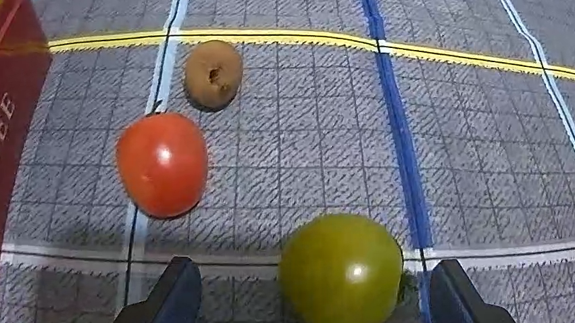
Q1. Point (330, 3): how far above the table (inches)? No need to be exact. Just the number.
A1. 0

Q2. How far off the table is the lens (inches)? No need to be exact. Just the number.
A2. 5

